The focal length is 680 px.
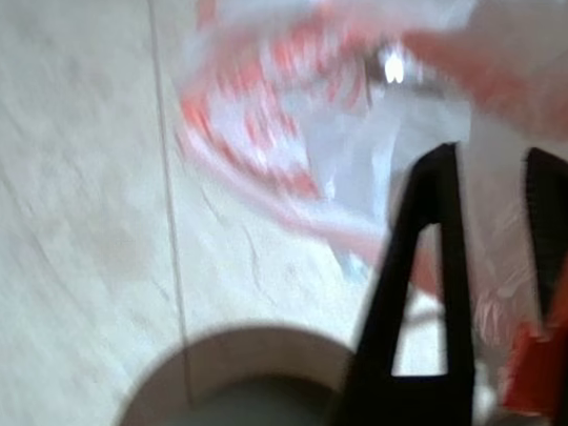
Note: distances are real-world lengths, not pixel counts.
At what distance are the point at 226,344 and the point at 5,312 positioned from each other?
0.632 feet

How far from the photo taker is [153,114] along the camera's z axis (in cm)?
58.3

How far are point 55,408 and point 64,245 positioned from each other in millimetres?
153

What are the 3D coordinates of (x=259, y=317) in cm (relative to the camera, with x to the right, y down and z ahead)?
(-1.8, 8.7, 59.1)

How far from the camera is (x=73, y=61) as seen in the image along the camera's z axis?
596mm

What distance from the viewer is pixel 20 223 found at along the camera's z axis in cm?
62.6

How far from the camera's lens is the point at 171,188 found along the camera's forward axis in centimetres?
58.8

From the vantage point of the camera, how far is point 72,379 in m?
0.655

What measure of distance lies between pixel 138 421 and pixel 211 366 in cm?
8.9

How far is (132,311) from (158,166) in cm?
13.3

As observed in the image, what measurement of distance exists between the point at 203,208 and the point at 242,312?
3.69 inches

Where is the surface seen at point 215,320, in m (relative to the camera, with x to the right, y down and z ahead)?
(-0.055, 0.091, 0.607)

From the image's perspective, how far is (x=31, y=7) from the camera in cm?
60.0

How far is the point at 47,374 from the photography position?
0.659 metres

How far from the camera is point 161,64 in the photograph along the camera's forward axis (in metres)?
0.577

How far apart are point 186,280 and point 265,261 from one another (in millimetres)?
72

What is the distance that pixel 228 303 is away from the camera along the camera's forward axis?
0.599 metres

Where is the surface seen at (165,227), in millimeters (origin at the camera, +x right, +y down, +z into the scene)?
(-94, 12, 599)
